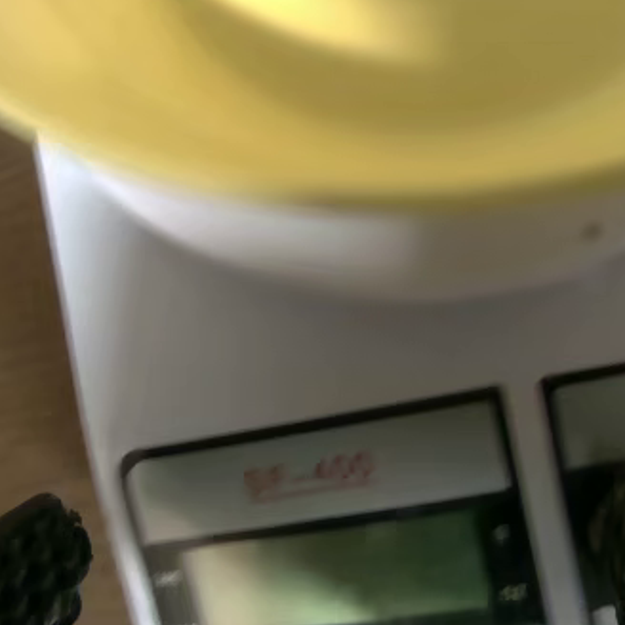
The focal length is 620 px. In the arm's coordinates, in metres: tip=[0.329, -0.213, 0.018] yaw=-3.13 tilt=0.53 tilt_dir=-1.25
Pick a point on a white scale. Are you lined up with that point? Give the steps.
White scale: at (345, 528)
Spot straight below the gripper: (342, 512)
Gap right in the picture ≈ 0.001 m
Gap up in the picture ≈ -0.003 m
Picture right, in the arm's axes = (cos(yaw), sin(yaw)) = (cos(-3.13), sin(-3.13)) = (-1.000, -0.012)
Picture up, in the arm's axes = (-sin(yaw), cos(yaw)) = (0.012, -1.000)
Move = gap right × picture right + gap up × picture up = 0.001 × (-1.000, -0.012) + (-0.003) × (0.012, -1.000) = (-0.001, 0.003) m
Goal = tip + move = (0.329, -0.213) + (-0.001, 0.003) = (0.328, -0.210) m
Length of the move = √((-0.001)² + 0.003²) = 0.003 m
Lined up (within 0.02 m)? 0.003 < 0.02, so yes
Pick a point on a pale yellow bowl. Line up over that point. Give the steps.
Pale yellow bowl: at (366, 82)
Spot straight below the gripper: (342, 512)
Gap right in the picture ≈ 0.007 m
Gap up in the picture ≈ 0.063 m
Picture right, in the arm's axes = (cos(yaw), sin(yaw)) = (cos(-3.13), sin(-3.13)) = (-1.000, -0.012)
Picture up, in the arm's axes = (-sin(yaw), cos(yaw)) = (0.012, -1.000)
Move = gap right × picture right + gap up × picture up = 0.007 × (-1.000, -0.012) + 0.063 × (0.012, -1.000) = (-0.006, -0.063) m
Goal = tip + move = (0.329, -0.213) + (-0.006, -0.063) = (0.323, -0.276) m
Length of the move = √((-0.006)² + (-0.063)²) = 0.063 m
Lined up before moving (within 0.02 m)? 0.063 ≥ 0.02, so no
